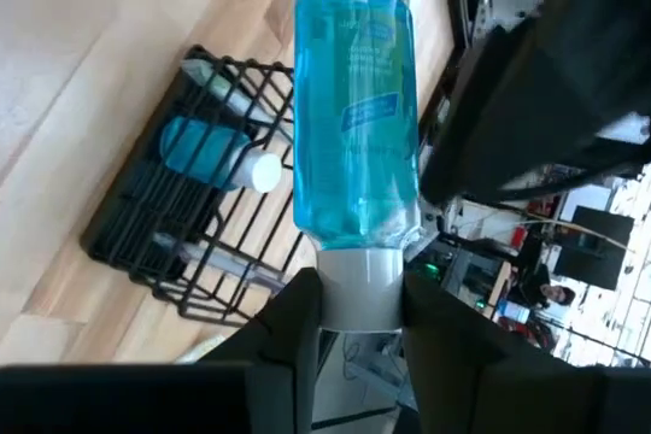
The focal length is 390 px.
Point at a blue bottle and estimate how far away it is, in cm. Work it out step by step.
Location: (355, 58)
Opposite edges: (294, 165), (416, 165)
Apparent size = 416 - 294 = 122 px
Real size ≈ 3.0 cm
Depth = focal length · real size / apparent size = 390 · 3.0 / 122 = 9.6 cm
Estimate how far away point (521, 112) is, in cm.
10.3
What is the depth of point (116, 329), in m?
0.285
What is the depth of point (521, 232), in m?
3.465
